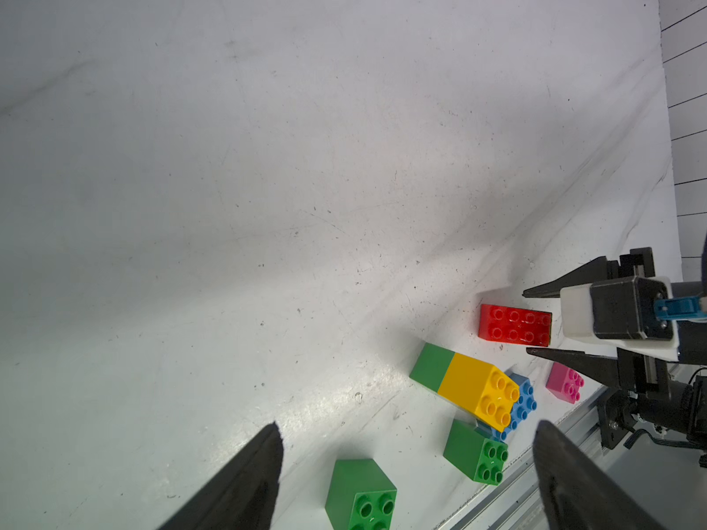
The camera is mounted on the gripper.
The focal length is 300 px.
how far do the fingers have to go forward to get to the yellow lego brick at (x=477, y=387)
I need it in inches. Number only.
3.0
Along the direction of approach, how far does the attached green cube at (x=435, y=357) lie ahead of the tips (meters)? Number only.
0.119
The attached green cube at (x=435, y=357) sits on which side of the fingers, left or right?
right
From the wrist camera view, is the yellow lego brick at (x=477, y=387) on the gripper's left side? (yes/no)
no
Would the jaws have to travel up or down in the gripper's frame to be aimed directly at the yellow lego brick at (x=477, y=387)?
down
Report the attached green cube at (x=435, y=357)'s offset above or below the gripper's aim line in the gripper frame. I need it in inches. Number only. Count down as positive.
3.1
